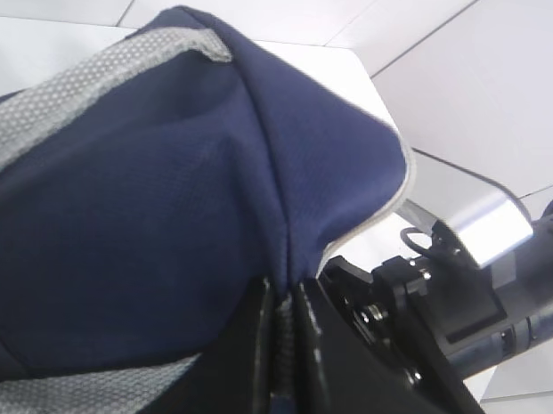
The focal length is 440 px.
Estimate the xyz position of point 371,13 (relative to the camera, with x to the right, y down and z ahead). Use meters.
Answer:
(0.161, -0.326, 0.736)

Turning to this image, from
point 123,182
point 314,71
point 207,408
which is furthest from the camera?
point 314,71

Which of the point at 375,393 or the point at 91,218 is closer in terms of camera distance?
the point at 375,393

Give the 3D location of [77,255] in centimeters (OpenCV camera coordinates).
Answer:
(-5.3, 1.3, 11.7)

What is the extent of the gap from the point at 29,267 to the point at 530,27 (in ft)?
2.92

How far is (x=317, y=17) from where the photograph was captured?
67.5 centimetres

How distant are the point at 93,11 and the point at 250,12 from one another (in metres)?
0.21

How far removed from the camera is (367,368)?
0.08m

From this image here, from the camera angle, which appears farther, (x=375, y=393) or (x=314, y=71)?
(x=314, y=71)

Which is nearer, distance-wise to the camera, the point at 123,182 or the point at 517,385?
the point at 123,182

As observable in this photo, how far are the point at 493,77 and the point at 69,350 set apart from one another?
88.5 cm

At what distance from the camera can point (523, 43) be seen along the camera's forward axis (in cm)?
78.0

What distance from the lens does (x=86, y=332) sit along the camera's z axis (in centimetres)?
12.1

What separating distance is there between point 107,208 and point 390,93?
0.92 metres

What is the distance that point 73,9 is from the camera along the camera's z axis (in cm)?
44.3

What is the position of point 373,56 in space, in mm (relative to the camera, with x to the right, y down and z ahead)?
(200, -311, 900)

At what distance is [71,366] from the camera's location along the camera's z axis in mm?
121

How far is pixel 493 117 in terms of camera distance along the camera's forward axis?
83.6 centimetres

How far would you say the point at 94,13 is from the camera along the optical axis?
462mm

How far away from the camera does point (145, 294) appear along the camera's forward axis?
12.0 centimetres

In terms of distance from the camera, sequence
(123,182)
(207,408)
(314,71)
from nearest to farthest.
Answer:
(207,408)
(123,182)
(314,71)

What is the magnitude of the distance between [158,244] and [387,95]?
3.025ft
